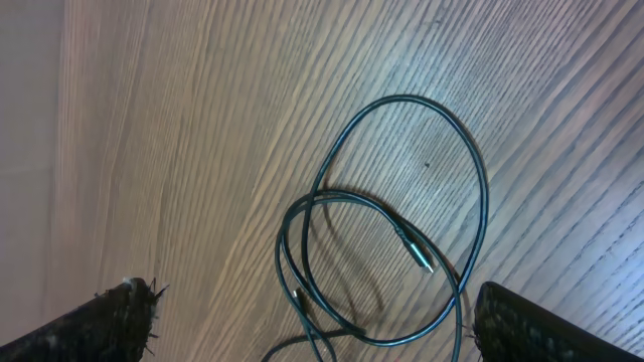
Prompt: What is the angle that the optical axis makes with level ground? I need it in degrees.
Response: approximately 59°

